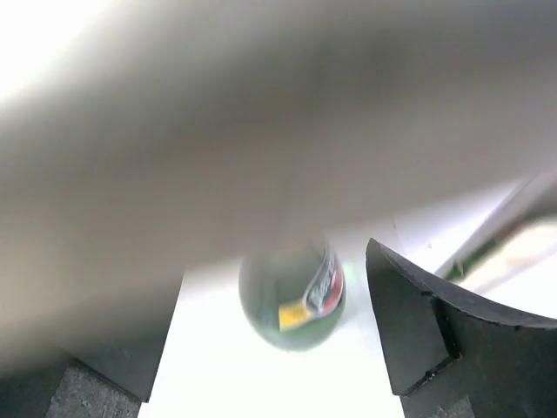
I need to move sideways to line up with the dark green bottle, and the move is 0.9 centimeters to the right.
